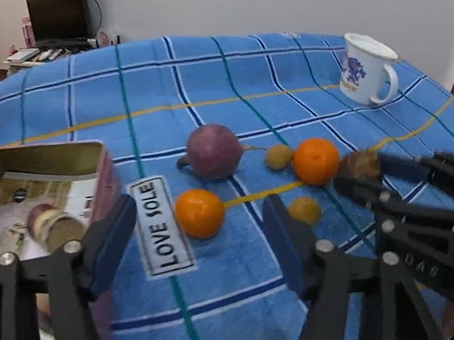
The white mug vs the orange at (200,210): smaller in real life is the orange.
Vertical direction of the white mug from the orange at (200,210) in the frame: up
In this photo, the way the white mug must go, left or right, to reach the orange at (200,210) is left.
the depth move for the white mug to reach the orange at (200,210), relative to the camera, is closer
